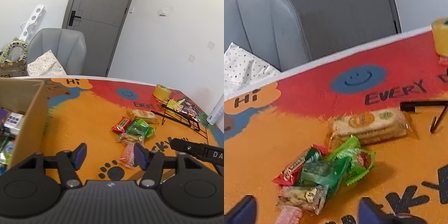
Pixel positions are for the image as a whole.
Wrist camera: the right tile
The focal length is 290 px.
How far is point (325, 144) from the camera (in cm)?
36.1
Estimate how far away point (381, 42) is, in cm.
56.7
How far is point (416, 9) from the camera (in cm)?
149.8
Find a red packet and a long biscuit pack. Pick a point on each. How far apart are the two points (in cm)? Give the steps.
Red packet: at (296, 170), depth ≈ 31.5 cm
Long biscuit pack: at (369, 126), depth ≈ 32.5 cm
Gap in the image plane ≈ 9.6 cm
Depth gap = 32.5 - 31.5 = 1.0 cm
Straight-line distance = √(gap in the image plane² + depth gap²) = √(9.6² + 1.0²) = 9.7 cm
